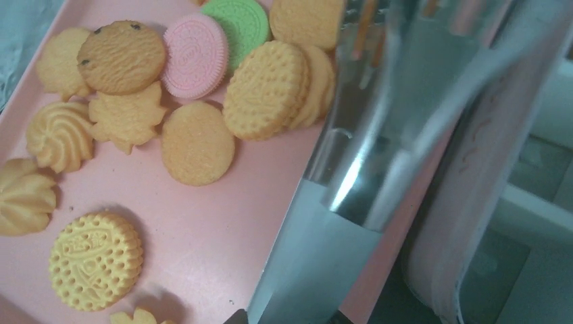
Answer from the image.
Vertical direction in the photo, the pink rectangular tray seen at column 207, row 226 to the speckled biscuit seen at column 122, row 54: up.
For it to be horizontally centred in the picture, the speckled biscuit would have to travel to the right.
